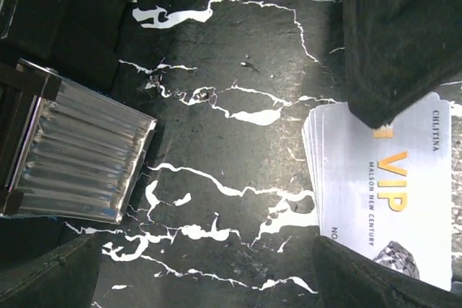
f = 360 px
1. Could you tell me how far to the left or right the thin silver-grey credit card at (x=380, y=168) is from the fingers?
A) right: 8.1 centimeters B) left: 8.1 centimeters
A
2. Estimate how much forward motion is left before the fingertips draw level with the thin silver-grey credit card at (x=380, y=168).
A) 5.0 centimeters B) 3.4 centimeters
B
